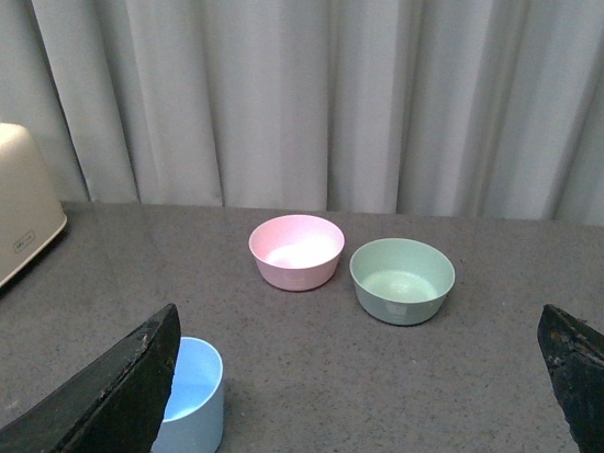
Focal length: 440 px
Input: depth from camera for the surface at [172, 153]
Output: Around 0.672m.
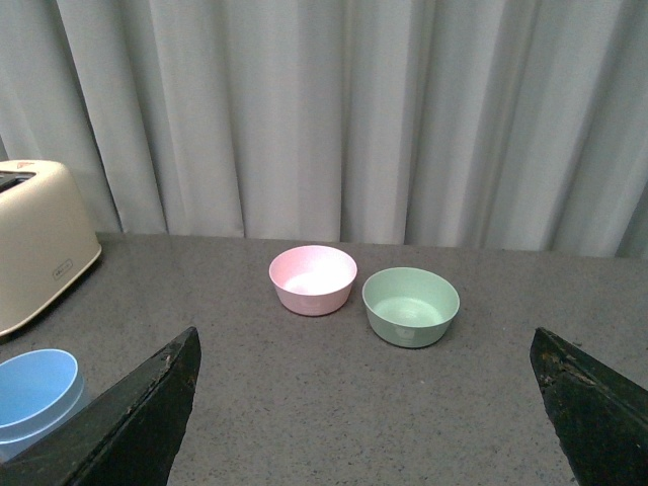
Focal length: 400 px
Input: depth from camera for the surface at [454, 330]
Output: Around 0.510m.
